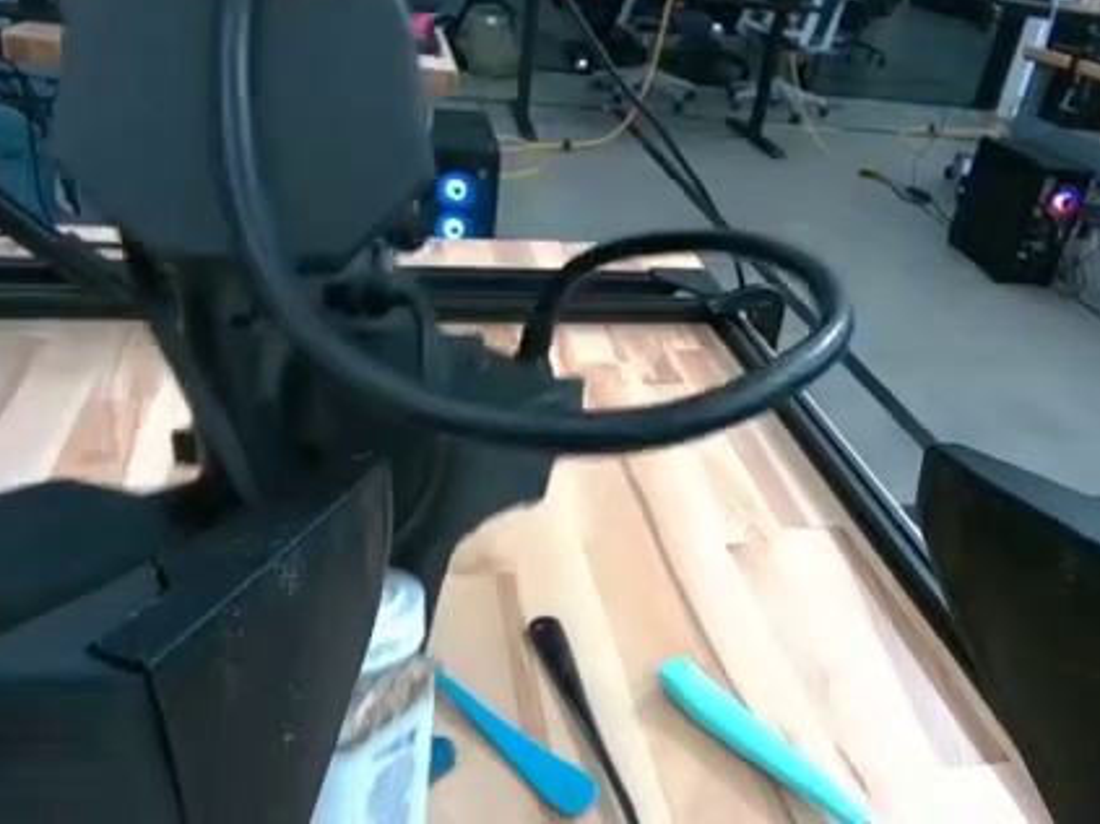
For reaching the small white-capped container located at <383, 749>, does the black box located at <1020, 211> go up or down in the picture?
Down
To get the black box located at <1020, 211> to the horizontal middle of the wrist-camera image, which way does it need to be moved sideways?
Left
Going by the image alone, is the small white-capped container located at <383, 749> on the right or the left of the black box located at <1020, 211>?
Left
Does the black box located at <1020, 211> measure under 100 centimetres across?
Yes
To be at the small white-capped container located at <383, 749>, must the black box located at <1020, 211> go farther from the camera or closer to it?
Closer
